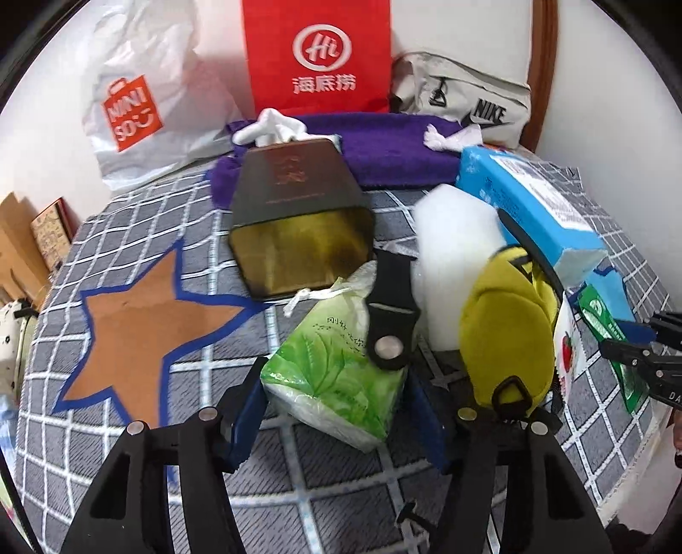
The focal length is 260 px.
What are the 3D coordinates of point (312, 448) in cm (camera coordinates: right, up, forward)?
(-1.2, -7.3, 11.1)

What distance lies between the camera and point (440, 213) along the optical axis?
4.60 inches

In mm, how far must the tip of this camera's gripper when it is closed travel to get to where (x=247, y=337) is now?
58

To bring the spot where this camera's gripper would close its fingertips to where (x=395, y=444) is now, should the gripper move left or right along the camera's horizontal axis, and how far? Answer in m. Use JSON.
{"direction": "right", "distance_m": 0.029}

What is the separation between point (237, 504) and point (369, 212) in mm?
165

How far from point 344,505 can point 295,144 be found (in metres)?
0.246

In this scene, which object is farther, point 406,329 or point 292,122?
point 292,122

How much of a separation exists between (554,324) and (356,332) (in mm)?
97

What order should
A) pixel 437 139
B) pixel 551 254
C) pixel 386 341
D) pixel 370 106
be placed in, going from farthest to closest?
pixel 370 106, pixel 437 139, pixel 551 254, pixel 386 341

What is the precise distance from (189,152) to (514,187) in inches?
15.56

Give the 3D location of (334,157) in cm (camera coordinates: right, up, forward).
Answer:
(-0.2, 10.0, 17.0)

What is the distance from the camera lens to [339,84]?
12.38 inches

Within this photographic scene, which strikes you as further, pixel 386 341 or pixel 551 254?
pixel 551 254

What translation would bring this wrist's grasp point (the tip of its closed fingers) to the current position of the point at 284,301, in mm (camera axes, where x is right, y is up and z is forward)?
(-34, 32, 37)

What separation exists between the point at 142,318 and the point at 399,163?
0.862 ft

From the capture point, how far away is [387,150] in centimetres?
31.8

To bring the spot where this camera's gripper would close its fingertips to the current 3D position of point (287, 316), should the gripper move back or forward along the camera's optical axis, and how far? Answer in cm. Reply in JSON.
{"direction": "forward", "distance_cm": 2.9}

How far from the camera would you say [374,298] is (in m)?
0.118

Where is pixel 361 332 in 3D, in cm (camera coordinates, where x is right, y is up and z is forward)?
(1.1, -1.6, 11.1)

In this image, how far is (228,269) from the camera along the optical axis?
0.600 ft

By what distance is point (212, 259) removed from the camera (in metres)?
0.191

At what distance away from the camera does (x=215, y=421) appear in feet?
0.230

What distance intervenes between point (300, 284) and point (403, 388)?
94mm

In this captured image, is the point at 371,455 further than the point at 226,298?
No

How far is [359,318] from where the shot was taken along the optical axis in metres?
0.115

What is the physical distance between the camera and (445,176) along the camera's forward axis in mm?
245

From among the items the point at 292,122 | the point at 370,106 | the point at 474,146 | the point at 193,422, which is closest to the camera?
the point at 193,422
